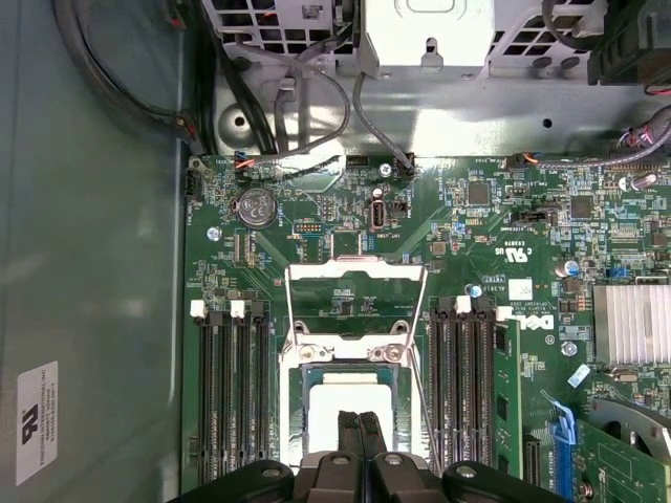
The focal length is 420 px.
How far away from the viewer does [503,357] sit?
207 mm

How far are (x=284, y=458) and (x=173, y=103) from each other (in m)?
0.198

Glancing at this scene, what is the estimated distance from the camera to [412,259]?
0.751 feet

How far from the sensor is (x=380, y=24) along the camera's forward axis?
152mm

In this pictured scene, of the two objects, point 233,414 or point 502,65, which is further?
point 502,65

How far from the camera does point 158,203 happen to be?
7.97 inches

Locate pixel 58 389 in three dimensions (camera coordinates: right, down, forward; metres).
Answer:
(-0.086, 0.041, 0.127)

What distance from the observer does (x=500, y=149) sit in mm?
247

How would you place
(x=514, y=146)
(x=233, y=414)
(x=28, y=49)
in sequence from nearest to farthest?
1. (x=28, y=49)
2. (x=233, y=414)
3. (x=514, y=146)

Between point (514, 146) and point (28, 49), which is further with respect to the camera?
point (514, 146)

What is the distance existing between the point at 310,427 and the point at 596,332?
0.163 metres

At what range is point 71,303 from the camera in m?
0.134

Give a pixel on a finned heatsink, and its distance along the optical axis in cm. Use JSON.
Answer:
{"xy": [633, 326], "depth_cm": 21.7}

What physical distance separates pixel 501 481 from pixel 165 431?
171 millimetres

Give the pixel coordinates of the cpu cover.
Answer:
(356, 269)

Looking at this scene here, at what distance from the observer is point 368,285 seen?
0.746ft

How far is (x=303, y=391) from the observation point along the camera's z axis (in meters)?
0.218

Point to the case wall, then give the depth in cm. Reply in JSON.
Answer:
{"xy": [94, 263], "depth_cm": 14.7}

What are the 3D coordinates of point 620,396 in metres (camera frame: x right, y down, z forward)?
(0.156, 0.077, 0.225)

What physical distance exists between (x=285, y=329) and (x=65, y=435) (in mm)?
113
